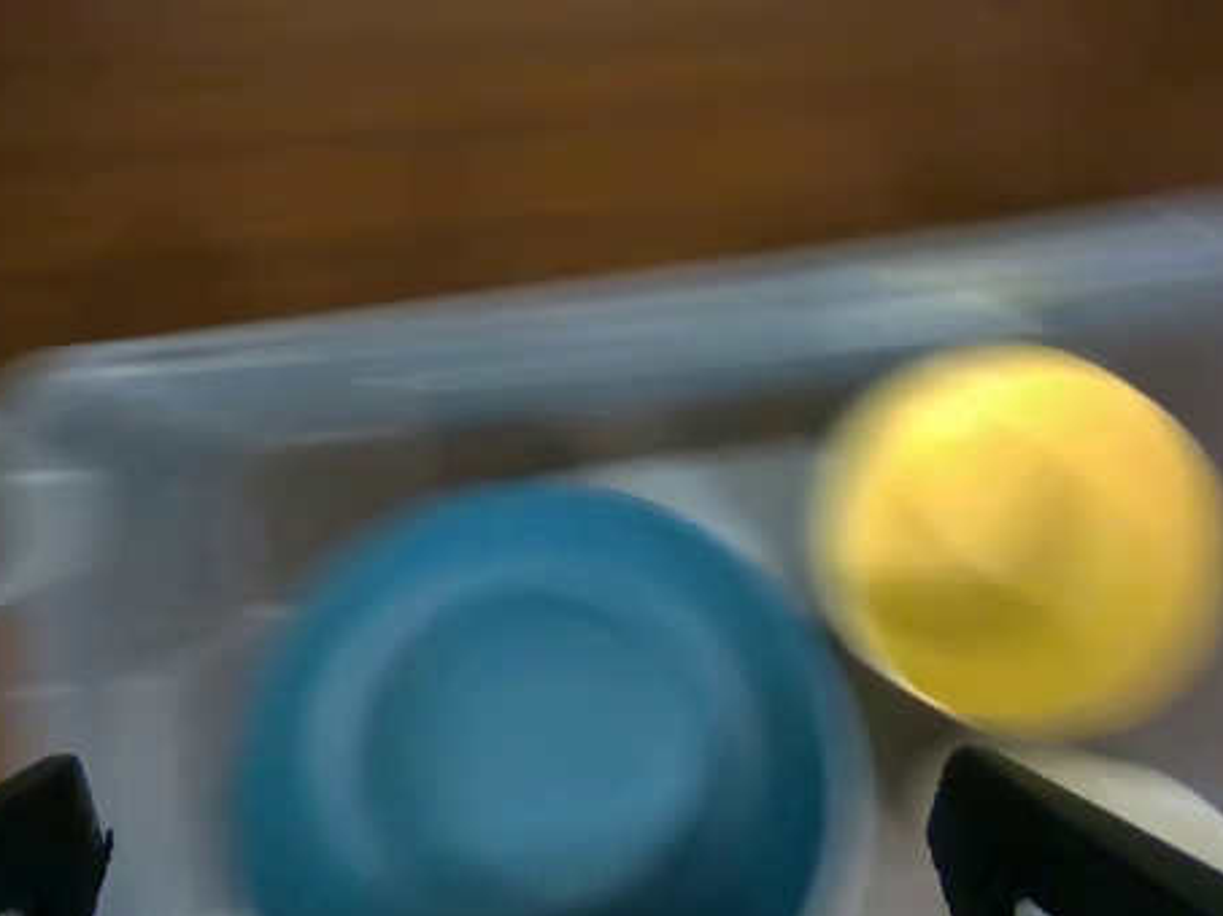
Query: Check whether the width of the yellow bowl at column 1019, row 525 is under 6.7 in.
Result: yes
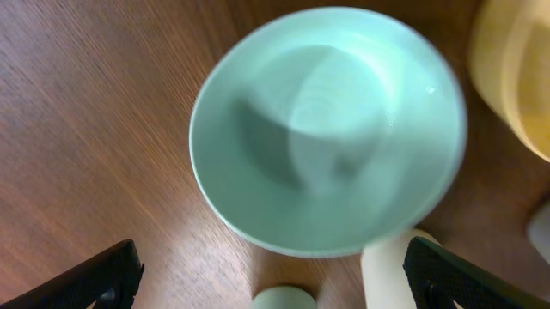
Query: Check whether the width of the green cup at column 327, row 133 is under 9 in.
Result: yes
